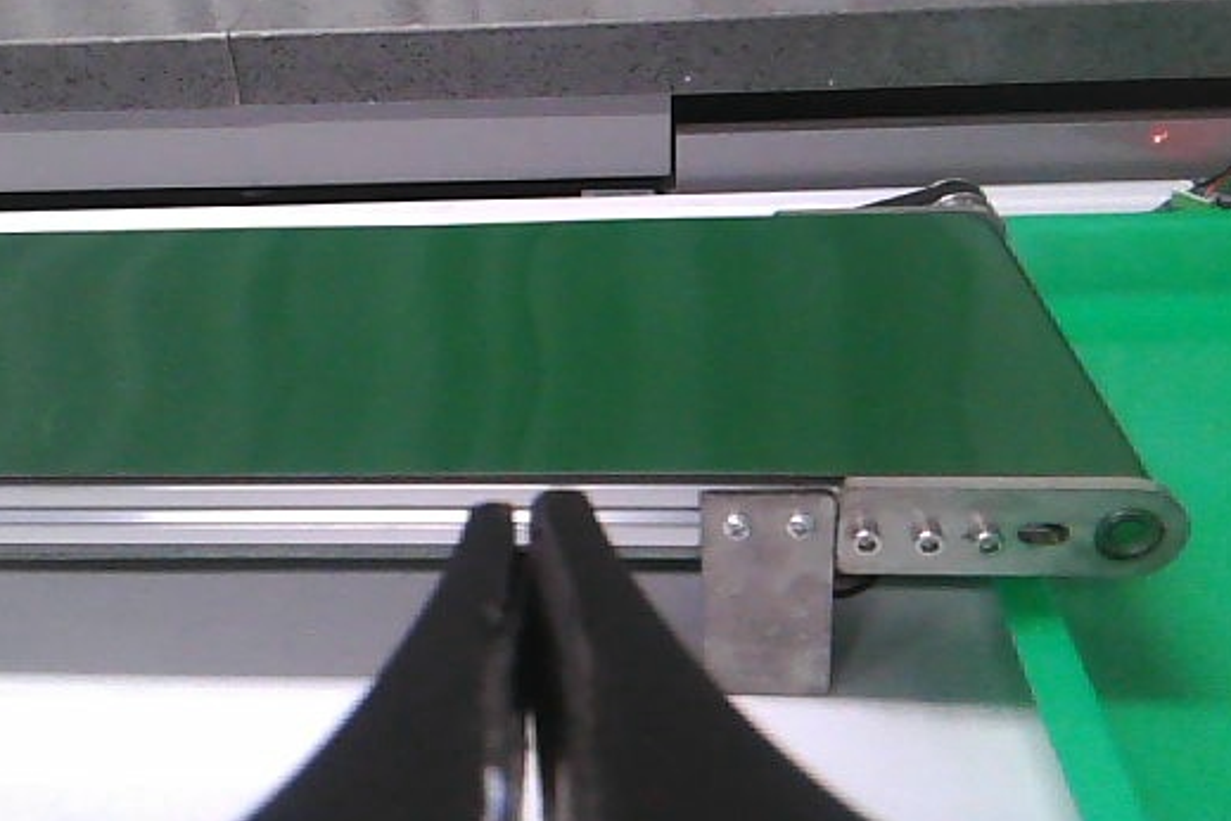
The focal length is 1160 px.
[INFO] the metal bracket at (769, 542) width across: 3.3cm
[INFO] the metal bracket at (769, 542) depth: 30.1cm
